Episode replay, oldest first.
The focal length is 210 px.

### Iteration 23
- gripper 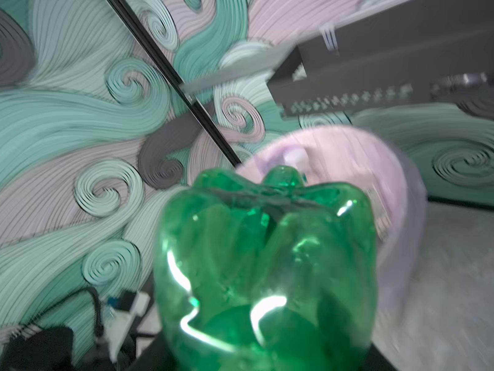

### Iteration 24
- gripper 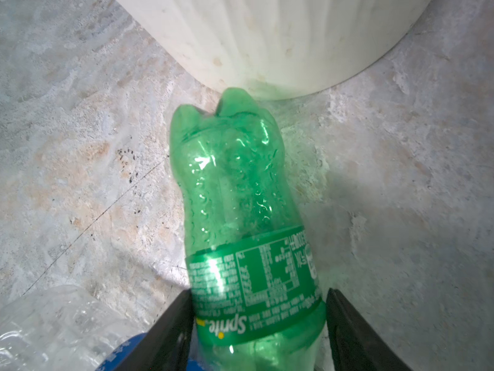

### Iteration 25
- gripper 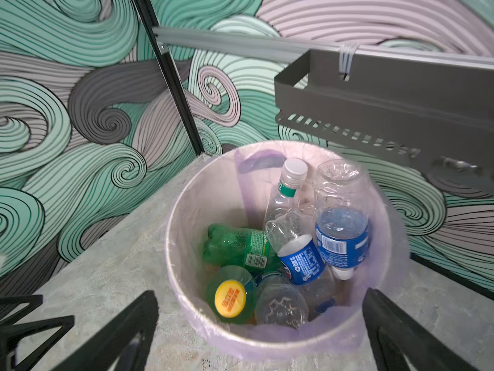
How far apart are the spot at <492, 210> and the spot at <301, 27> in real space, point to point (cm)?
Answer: Just about 44.7 cm.
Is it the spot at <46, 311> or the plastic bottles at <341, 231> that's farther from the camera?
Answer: My answer is the spot at <46, 311>.
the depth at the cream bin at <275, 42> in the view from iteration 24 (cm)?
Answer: 9.1 cm, roughly.
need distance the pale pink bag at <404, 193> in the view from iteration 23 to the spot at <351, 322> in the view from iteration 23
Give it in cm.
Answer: About 19.2 cm apart.
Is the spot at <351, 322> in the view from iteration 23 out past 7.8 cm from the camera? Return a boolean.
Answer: false
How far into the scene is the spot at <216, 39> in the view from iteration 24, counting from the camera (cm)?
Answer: That's 9.3 cm.
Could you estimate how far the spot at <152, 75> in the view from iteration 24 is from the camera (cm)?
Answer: The camera is 18.6 cm from the spot at <152, 75> in the view from iteration 24.
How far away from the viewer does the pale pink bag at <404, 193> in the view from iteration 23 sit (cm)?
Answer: 19.5 cm, roughly.
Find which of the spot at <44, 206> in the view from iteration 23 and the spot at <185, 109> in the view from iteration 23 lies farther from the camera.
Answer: That would be the spot at <185, 109> in the view from iteration 23.
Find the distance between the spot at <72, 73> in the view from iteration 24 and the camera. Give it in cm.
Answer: Estimated at 21.6 cm.
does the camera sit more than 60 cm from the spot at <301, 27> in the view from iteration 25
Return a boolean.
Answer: false
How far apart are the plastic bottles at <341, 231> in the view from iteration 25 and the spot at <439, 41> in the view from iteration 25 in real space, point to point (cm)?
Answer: Estimated: 26.5 cm.
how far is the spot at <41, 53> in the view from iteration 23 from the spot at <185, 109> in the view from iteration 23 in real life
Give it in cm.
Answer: Estimated: 35.9 cm.
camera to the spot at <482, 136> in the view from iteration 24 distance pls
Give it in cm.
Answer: I'd estimate 10.9 cm.
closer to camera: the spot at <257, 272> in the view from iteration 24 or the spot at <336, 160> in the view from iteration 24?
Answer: the spot at <257, 272> in the view from iteration 24
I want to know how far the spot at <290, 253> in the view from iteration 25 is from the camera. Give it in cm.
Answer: Estimated at 28.1 cm.
